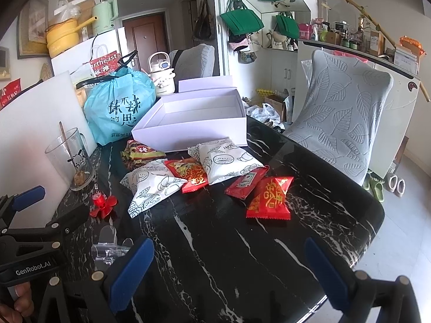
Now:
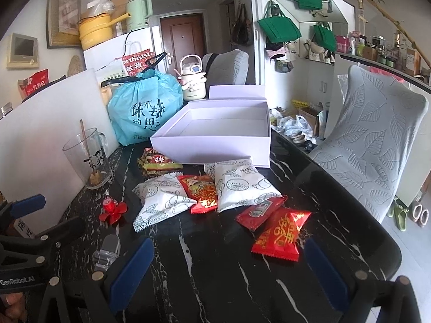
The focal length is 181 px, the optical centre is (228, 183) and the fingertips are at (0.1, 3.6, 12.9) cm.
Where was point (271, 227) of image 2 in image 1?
[260, 193]
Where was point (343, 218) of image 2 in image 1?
[323, 182]
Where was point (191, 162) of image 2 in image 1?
[173, 149]
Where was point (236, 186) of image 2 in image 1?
[222, 161]
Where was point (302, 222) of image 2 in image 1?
[286, 186]
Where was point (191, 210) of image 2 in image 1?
[182, 189]
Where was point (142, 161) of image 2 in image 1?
[127, 153]
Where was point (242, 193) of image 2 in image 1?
[228, 166]
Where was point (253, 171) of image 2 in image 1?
[236, 147]
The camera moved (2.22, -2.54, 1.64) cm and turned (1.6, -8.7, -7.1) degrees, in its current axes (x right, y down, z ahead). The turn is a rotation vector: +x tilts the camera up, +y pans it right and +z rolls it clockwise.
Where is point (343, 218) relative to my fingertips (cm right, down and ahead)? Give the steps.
Same point in image 1: (323, 182)
Lens distortion: too large to triangulate
Depth ≈ 22.0 cm
Right of the camera ≈ 16.7 cm
Down from the camera ≈ 5.1 cm
From the fingertips = (right, down, depth) − fingertips = (16.7, 5.1, 22.0) − (0.1, 3.6, 12.9) = (16.6, 1.5, 9.1) cm
Between the fingers? no
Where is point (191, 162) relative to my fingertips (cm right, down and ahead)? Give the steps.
Same point in image 1: (173, 149)
Lens distortion: too large to triangulate
Depth ≈ 33.2 cm
Right of the camera ≈ -6.9 cm
Down from the camera ≈ -4.0 cm
From the fingertips = (right, down, depth) − fingertips = (-6.9, -4.0, 33.2) − (0.1, 3.6, 12.9) = (-7.0, -7.6, 20.3) cm
Between the fingers? no
